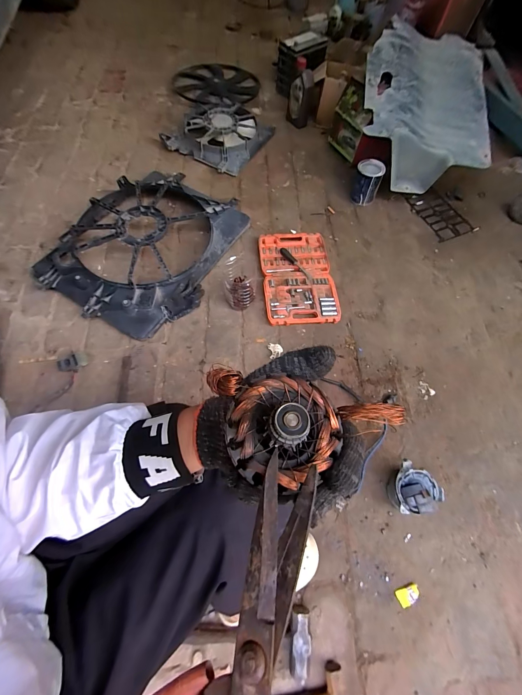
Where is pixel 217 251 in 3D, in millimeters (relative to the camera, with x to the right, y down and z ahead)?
(-155, -344, 1030)

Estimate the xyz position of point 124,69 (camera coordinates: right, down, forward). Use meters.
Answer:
(-0.708, -1.445, 1.495)

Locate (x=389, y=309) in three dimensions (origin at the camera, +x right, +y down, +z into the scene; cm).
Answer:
(44.7, -13.2, 100.2)

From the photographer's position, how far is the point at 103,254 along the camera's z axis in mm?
1049

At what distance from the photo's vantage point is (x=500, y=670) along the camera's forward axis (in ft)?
2.077

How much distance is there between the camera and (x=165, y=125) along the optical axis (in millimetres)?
1336

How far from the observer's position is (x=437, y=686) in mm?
618

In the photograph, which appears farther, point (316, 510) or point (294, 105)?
point (294, 105)

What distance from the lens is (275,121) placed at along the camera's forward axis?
4.645ft

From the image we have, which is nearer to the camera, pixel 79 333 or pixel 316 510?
pixel 316 510

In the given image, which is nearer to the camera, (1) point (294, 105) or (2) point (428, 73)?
(2) point (428, 73)

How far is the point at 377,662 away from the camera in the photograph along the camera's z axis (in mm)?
629

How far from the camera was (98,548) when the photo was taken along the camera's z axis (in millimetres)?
346

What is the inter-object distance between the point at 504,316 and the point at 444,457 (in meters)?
0.582

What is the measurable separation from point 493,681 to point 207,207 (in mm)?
1506

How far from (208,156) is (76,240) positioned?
0.664m

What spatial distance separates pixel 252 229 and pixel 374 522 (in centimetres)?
103.3

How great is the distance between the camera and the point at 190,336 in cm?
93.9

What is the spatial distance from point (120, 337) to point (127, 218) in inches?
17.13

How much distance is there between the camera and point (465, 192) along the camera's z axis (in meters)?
1.262

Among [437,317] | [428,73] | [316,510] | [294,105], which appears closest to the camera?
[316,510]

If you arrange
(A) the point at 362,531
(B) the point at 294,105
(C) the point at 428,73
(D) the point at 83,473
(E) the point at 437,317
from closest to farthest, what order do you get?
(D) the point at 83,473 < (A) the point at 362,531 < (E) the point at 437,317 < (C) the point at 428,73 < (B) the point at 294,105

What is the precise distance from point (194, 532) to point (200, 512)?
2.1cm
